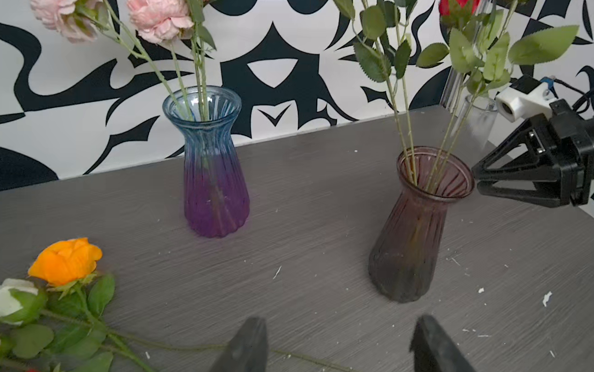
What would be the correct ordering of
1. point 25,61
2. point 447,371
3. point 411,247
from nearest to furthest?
point 447,371
point 411,247
point 25,61

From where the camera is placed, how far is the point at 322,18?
0.670 m

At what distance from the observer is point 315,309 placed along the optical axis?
0.471 metres

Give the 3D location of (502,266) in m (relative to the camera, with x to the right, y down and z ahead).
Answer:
(0.373, 0.136, 0.528)

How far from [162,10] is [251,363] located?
1.344 feet

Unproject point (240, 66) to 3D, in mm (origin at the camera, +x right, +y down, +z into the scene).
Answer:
(-118, -243, 667)

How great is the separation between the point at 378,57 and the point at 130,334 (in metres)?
0.448

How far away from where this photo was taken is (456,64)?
0.368 meters

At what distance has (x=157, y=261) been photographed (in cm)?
52.5

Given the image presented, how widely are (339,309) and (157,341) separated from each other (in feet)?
0.806

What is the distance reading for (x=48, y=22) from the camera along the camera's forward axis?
0.356m

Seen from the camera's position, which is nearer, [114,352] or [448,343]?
[448,343]

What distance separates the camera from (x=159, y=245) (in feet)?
1.791

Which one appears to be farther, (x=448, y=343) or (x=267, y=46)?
(x=267, y=46)

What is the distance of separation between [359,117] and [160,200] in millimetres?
558

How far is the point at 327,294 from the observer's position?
0.488 m

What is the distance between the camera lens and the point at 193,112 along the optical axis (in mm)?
468
